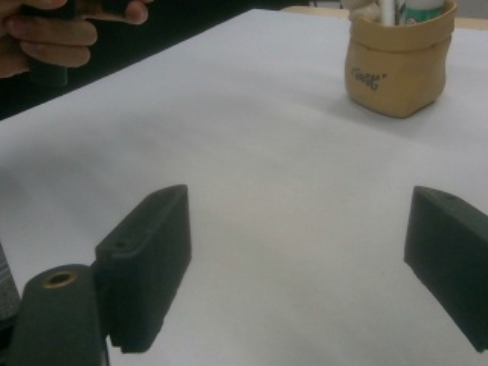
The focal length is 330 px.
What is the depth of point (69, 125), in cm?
38.1
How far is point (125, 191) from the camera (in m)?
0.27
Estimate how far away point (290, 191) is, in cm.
23.9
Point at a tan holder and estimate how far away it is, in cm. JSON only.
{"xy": [395, 61], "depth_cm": 24.9}
